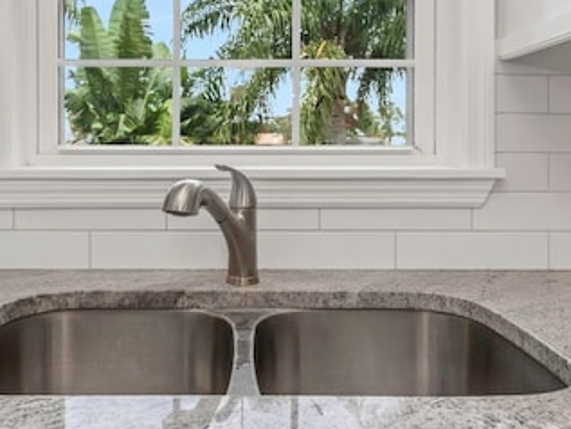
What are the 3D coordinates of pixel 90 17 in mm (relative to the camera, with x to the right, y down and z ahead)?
(-421, -427, 1487)

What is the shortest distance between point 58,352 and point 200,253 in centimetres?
33

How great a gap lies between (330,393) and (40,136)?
31.5 inches

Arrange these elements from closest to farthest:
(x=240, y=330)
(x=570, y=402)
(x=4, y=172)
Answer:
1. (x=570, y=402)
2. (x=240, y=330)
3. (x=4, y=172)

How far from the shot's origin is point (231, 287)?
1.23 metres

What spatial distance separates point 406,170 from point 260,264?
1.11 feet

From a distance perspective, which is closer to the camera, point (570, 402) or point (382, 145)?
point (570, 402)

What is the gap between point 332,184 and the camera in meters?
1.36

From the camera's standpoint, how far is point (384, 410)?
682mm

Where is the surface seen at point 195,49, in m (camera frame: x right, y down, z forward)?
(-0.20, -0.36, 1.50)

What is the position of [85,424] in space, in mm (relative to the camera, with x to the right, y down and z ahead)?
(-181, 189, 639)

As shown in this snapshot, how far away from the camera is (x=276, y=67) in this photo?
1.51 m

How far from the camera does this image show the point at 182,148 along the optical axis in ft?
4.84

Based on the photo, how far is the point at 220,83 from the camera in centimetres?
151

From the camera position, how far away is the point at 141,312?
3.97 feet

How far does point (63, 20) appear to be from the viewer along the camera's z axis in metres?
1.48

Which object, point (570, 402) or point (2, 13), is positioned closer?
point (570, 402)

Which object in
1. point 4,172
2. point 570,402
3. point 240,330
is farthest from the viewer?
point 4,172

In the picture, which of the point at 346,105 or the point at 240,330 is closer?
the point at 240,330

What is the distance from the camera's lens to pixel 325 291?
122 cm

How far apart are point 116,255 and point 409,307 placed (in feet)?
1.87

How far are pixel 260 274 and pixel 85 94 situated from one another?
1.86 feet

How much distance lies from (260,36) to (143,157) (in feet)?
1.19
